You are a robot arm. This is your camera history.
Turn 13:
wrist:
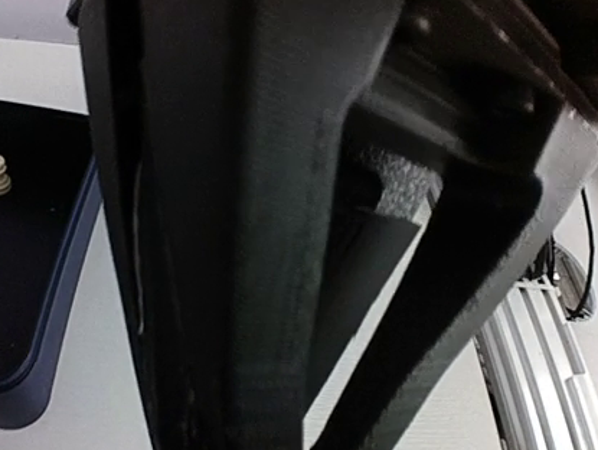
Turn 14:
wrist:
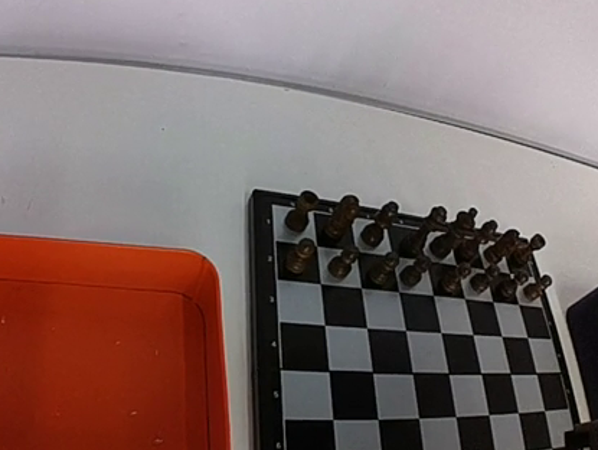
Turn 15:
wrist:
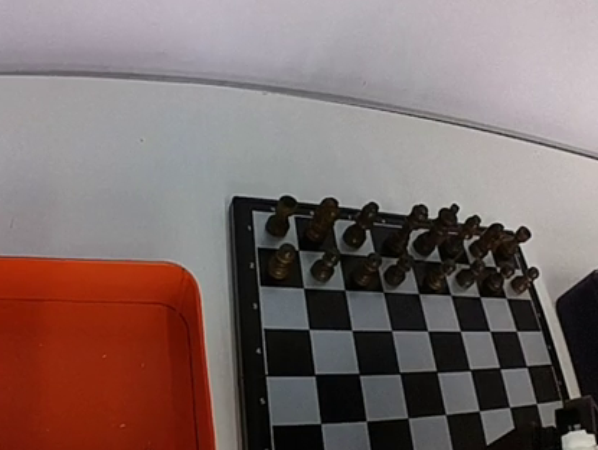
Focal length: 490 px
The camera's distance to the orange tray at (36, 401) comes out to 25cm.
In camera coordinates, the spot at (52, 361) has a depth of 27cm.
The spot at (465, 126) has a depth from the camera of 62cm.
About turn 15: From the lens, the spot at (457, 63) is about 54cm away.
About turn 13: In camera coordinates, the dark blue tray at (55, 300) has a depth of 21cm.
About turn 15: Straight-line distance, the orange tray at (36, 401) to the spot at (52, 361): 3cm.
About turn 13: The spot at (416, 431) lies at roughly 28cm from the camera.
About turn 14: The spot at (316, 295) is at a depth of 34cm.
